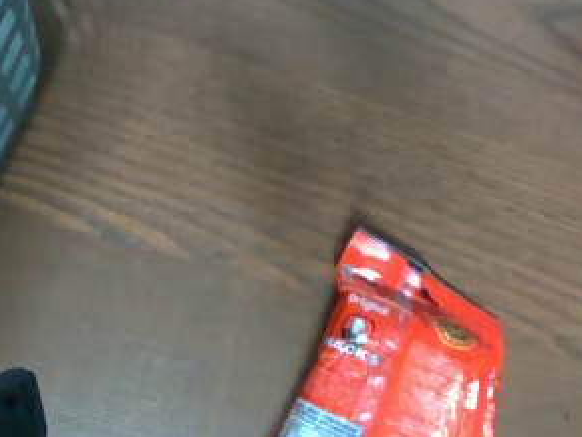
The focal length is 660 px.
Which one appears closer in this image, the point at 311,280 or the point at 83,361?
the point at 83,361

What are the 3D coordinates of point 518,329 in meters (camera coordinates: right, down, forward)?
(0.151, 0.073, 0.431)

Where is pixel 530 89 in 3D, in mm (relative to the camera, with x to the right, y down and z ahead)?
(179, -96, 474)

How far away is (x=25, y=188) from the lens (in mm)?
417

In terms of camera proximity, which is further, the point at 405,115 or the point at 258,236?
the point at 405,115

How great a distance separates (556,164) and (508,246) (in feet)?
0.25

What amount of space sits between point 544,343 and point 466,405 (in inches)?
3.27

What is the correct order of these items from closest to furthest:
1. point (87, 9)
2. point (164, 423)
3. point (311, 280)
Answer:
point (164, 423), point (311, 280), point (87, 9)

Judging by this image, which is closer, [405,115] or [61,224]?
[61,224]

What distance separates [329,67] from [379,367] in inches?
8.31

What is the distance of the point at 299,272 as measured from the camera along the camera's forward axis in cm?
42.4

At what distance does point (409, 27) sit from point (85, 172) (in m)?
0.25

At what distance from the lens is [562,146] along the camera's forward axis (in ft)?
1.53

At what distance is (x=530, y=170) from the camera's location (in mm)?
459

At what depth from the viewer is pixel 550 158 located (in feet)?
1.52

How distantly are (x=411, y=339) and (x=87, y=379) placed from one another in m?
0.19

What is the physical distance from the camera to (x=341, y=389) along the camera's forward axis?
14.85 inches

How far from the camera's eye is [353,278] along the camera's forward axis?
0.40 meters

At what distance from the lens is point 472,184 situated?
0.45 meters

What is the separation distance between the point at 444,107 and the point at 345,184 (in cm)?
9.5

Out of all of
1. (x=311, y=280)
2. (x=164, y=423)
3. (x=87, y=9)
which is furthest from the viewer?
(x=87, y=9)

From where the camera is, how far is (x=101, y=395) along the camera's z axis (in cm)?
39.5

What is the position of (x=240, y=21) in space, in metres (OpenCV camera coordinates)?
(-0.036, -0.141, 0.462)
